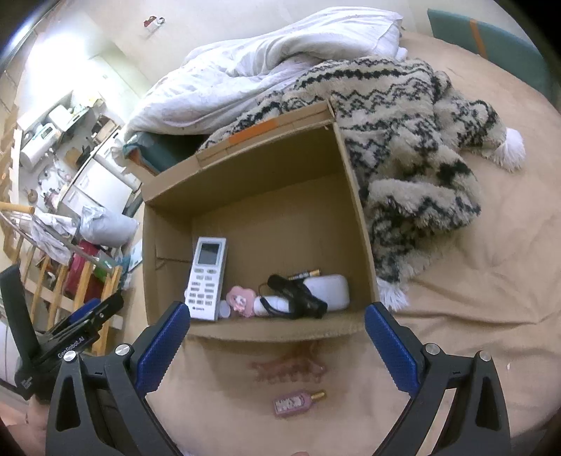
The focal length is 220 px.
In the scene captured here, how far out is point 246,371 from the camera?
248 millimetres

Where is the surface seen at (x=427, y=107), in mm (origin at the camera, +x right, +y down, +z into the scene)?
(228, -208, 221)

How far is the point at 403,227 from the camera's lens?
8.72 inches

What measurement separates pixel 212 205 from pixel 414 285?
12.21 inches

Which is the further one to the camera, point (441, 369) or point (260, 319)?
point (260, 319)

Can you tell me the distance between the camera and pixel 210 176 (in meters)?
0.248

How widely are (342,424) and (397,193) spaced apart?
0.859 ft

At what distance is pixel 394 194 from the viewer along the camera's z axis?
0.671 ft

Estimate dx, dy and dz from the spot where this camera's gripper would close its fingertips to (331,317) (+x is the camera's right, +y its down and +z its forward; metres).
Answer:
(0.053, 0.040, 0.080)

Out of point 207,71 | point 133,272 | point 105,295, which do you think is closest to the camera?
point 207,71

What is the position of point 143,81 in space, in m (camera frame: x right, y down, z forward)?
(-2.241, -2.694, 2.266)

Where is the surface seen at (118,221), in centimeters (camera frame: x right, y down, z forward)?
(-149.8, -20.8, 160.3)

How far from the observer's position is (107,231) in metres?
1.492

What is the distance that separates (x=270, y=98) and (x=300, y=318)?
43.0 centimetres

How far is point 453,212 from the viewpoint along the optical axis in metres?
0.166

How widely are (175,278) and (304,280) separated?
0.202m

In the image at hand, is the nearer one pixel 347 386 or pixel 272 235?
pixel 347 386

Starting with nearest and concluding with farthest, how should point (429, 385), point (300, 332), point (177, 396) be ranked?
point (429, 385) < point (300, 332) < point (177, 396)

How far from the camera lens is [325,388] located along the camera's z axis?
0.658 feet

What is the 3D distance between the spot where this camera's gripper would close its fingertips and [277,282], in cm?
13.6

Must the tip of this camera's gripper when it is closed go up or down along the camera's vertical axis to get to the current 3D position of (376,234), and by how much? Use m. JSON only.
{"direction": "up", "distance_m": 0.047}

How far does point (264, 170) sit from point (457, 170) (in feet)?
0.762

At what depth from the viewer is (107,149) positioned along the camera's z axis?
1.969 m

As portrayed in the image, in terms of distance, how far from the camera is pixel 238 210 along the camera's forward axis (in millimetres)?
328

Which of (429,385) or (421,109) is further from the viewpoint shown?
(421,109)

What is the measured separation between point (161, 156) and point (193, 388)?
607mm

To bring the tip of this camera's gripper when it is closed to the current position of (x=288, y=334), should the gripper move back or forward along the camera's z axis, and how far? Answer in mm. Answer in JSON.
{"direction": "forward", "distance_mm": 48}
